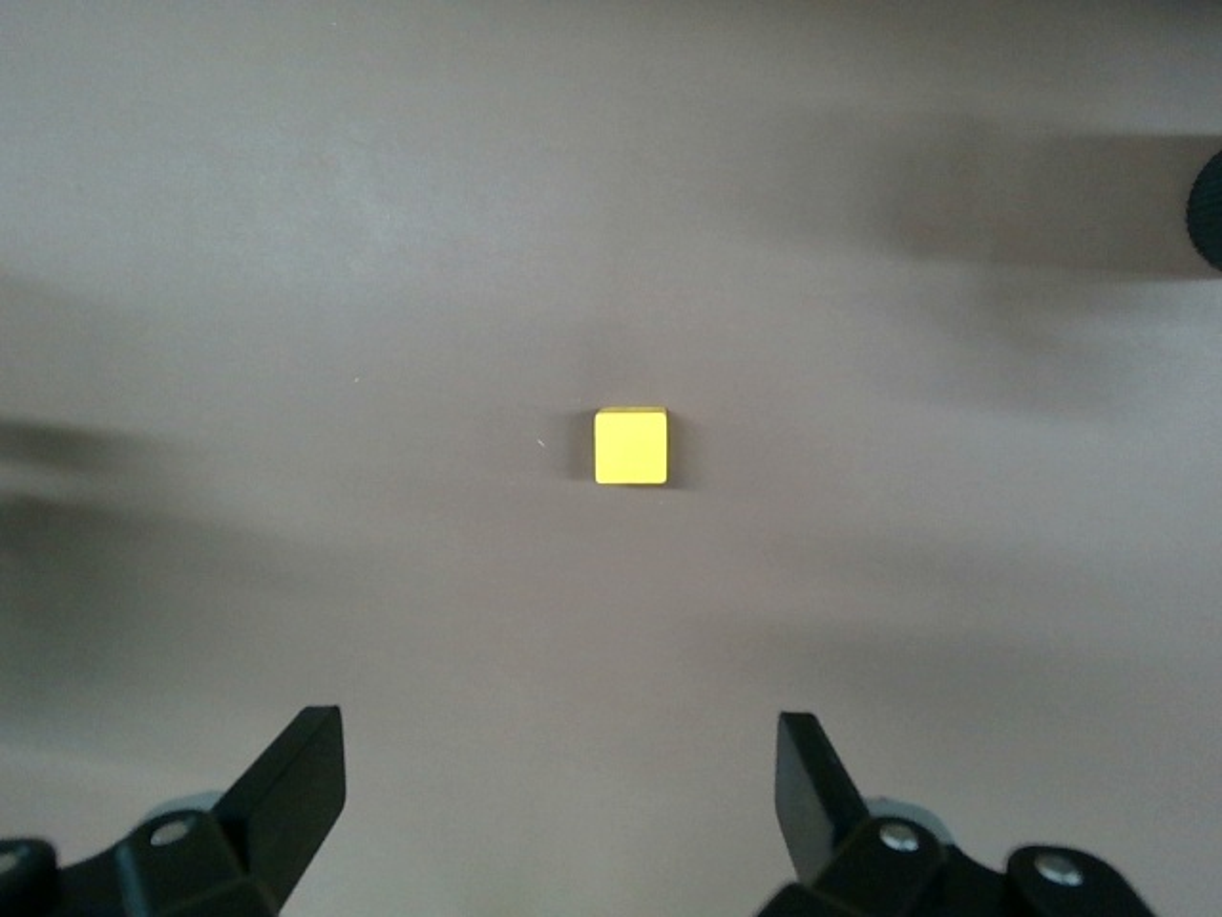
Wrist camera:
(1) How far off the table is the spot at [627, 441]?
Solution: approx. 48 millimeters
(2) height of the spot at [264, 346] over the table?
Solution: approx. 0 millimeters
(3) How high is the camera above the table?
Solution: approx. 557 millimeters
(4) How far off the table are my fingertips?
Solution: approx. 405 millimeters
